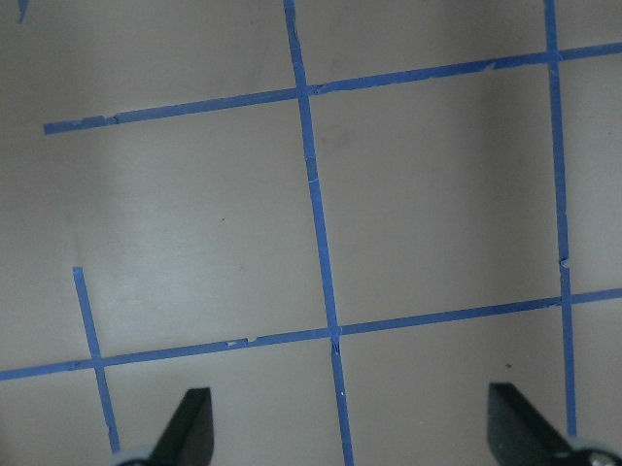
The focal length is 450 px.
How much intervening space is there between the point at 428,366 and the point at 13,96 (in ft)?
1.604

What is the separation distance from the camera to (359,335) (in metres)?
0.466

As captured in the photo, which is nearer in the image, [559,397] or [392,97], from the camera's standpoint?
[392,97]

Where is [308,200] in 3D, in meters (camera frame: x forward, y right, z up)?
(0.444, -0.004, 0.032)

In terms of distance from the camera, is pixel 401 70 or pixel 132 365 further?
pixel 132 365

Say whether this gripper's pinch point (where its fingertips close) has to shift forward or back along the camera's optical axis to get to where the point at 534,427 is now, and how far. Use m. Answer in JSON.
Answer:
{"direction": "back", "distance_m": 0.045}

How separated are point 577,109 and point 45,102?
20.01 inches

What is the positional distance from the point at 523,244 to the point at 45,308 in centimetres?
48.8

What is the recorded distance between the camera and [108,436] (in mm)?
483

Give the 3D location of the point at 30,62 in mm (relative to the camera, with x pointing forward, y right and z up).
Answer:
(423, -266, 161)

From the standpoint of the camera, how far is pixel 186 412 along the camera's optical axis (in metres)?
0.129

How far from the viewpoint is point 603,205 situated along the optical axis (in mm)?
446

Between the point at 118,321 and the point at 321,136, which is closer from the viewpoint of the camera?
the point at 321,136

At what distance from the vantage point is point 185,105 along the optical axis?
430 mm

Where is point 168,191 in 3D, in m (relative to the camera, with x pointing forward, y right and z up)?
(0.442, -0.141, 0.040)

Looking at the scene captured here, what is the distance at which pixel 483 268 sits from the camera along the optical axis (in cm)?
45.6

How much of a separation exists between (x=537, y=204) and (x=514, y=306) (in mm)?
106

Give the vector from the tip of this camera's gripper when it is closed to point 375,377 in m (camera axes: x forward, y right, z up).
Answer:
(0.313, 0.054, -0.093)

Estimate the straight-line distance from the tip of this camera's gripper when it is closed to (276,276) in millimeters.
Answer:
300

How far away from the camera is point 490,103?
43.0 centimetres

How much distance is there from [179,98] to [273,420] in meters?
0.343

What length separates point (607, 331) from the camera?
0.466m

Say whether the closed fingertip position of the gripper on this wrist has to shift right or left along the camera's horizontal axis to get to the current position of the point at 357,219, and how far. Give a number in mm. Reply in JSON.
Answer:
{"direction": "right", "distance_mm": 32}

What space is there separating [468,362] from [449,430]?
79mm

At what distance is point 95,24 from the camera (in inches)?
16.46
